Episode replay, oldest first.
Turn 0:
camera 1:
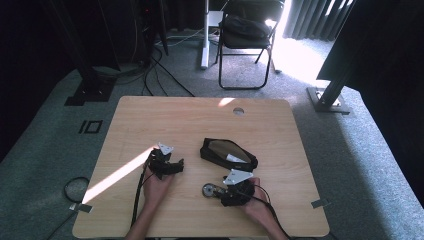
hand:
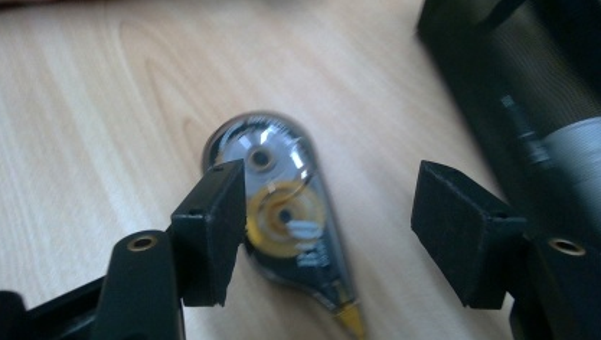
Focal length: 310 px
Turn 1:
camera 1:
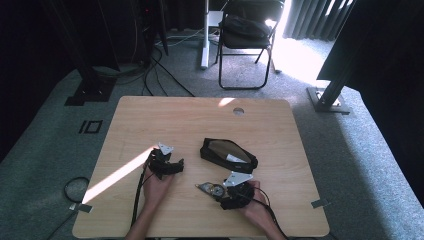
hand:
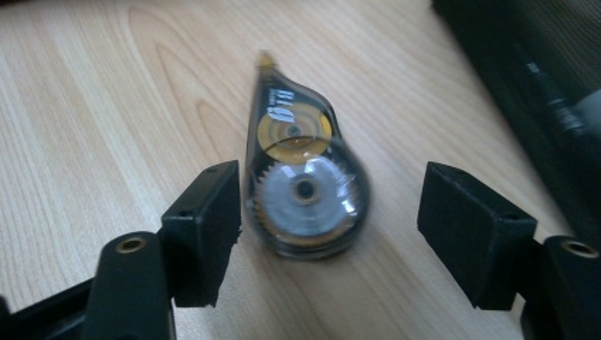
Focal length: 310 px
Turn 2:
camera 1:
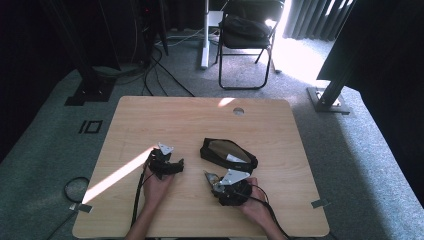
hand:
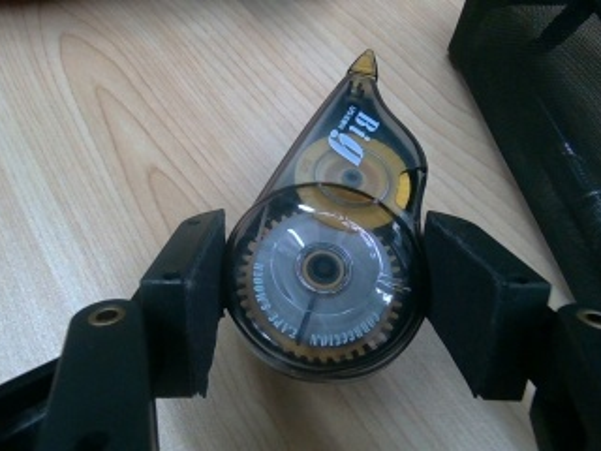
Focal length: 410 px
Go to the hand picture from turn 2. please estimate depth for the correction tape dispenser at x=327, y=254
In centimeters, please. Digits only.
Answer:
8.8
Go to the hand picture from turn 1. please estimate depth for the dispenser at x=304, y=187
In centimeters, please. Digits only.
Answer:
9.3
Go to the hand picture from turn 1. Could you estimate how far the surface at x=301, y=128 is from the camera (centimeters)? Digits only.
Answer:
10.6
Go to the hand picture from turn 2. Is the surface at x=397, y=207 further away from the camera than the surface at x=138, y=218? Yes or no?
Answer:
no
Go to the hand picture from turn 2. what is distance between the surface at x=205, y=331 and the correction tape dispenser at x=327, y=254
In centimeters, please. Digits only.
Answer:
3.0
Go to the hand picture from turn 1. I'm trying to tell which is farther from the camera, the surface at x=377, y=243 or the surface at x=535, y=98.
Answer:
surface at x=535, y=98
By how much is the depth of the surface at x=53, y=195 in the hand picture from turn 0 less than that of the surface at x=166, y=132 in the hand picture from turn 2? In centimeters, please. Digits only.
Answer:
2.8
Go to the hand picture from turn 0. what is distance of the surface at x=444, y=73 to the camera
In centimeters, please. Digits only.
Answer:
17.8
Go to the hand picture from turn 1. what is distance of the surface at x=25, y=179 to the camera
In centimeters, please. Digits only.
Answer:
13.3
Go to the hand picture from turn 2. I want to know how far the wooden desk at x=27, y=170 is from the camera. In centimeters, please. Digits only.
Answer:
14.9
